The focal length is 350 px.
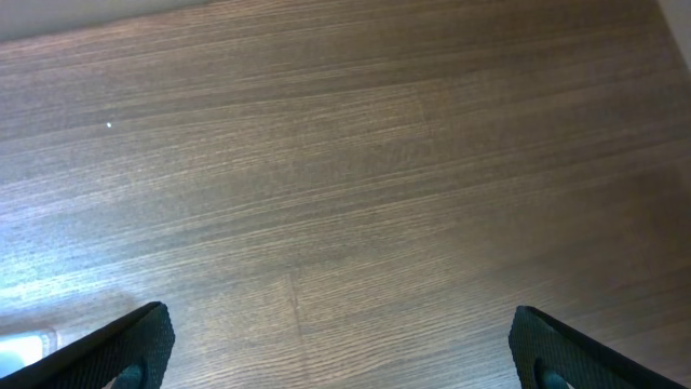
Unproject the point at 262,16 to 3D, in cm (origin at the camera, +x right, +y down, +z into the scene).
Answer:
(-8.3, -18.4, 36.3)

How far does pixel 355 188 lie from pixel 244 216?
108 millimetres

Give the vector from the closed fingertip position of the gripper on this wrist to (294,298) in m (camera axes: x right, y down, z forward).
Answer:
(-0.043, 0.060, 0.220)

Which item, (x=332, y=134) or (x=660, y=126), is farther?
(x=660, y=126)

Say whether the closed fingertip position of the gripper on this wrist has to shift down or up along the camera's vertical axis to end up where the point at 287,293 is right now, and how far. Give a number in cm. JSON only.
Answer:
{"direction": "down", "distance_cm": 5.5}

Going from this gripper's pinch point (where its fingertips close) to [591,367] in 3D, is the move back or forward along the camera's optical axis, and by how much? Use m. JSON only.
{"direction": "back", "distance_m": 0.029}

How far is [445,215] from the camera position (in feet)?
1.11

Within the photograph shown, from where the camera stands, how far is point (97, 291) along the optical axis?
11.94 inches

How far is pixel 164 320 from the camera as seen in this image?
0.09 metres

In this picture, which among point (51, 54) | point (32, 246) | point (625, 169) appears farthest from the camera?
point (625, 169)

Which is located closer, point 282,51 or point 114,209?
point 114,209

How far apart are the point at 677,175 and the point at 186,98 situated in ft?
1.68

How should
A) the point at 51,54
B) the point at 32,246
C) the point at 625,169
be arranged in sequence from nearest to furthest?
1. the point at 32,246
2. the point at 51,54
3. the point at 625,169

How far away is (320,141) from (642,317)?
1.172 ft

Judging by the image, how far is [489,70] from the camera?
14.68 inches

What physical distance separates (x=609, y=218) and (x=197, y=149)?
1.365ft

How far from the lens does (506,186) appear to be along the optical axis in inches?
13.79

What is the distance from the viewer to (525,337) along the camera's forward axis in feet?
0.29

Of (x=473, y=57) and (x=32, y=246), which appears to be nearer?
(x=32, y=246)

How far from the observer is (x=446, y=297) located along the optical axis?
32.5cm

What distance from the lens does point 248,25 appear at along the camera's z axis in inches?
14.18

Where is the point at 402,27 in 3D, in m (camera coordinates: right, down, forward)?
(0.064, -0.177, 0.374)

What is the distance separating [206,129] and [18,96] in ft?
0.58

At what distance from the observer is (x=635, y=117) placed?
376 millimetres

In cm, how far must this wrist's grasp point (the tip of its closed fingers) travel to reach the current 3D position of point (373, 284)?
23.5

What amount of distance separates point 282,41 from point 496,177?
0.26 meters

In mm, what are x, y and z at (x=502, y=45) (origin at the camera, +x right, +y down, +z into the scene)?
(175, -161, 380)
